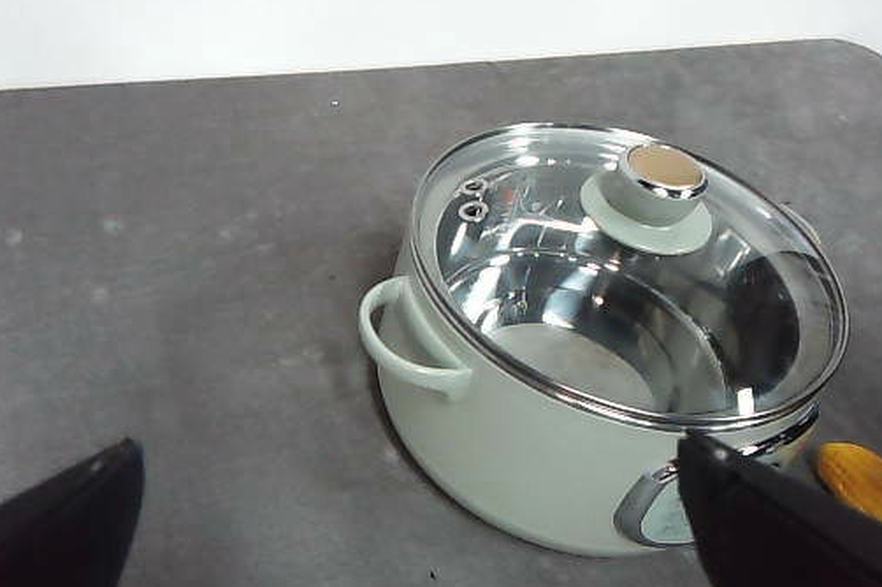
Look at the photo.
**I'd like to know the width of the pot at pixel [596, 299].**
22.5 cm.

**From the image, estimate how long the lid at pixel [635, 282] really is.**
23.3 cm.

